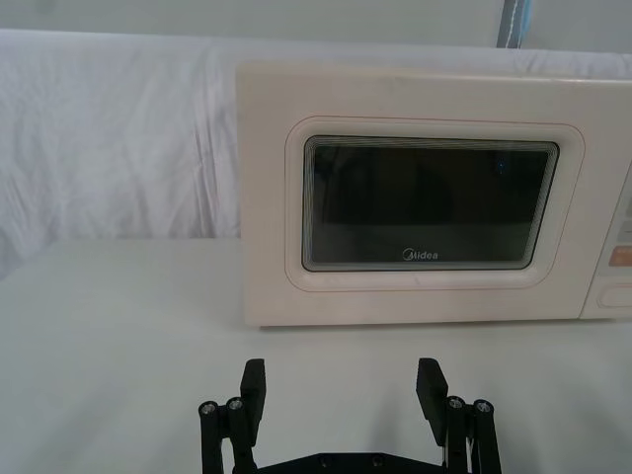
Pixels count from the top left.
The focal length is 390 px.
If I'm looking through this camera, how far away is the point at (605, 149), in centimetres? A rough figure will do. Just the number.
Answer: 35
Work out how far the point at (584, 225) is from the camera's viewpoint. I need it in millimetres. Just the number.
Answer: 375
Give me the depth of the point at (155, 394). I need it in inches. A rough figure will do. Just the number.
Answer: 13
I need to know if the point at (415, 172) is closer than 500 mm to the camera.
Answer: Yes.
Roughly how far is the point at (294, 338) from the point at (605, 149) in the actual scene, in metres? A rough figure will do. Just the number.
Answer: 0.34
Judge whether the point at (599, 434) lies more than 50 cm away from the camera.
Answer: No.
